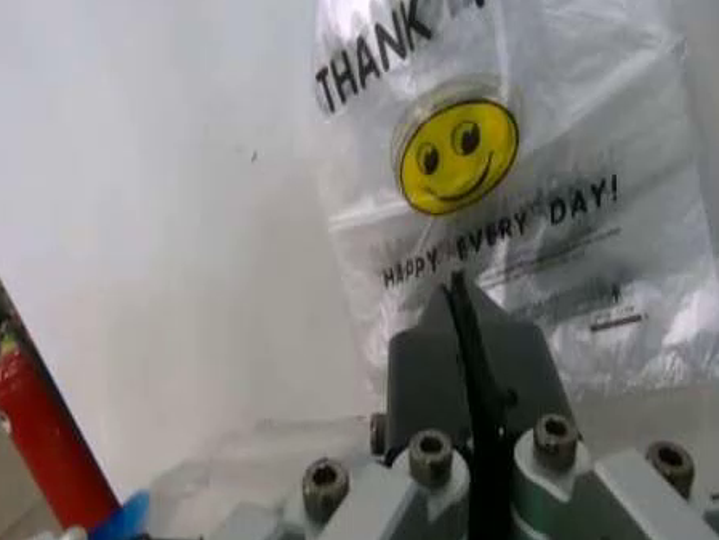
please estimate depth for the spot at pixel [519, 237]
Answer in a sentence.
It's roughly 40.1 centimeters from the lens.

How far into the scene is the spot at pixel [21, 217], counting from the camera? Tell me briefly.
Close to 78.1 centimeters.

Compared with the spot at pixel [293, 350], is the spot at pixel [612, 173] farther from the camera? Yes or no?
no

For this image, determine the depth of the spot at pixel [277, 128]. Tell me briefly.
Around 54.9 centimeters.

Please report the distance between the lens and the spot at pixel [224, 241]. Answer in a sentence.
It's about 62.6 centimeters away.

